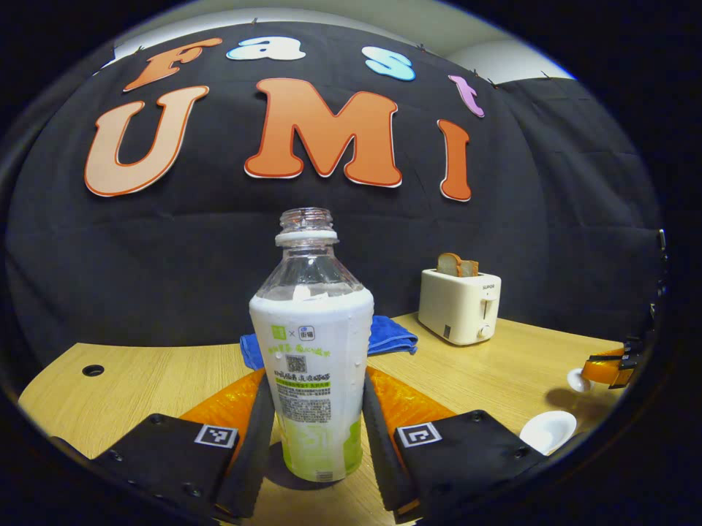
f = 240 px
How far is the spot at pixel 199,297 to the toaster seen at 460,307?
57.9 cm.

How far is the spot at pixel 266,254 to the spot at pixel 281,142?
28.8 cm.

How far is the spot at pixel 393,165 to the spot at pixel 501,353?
58.3 cm.

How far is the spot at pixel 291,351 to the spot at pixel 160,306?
50.1 cm.

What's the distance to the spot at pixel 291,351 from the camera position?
8.7 cm.

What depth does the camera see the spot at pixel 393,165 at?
56.3 cm.

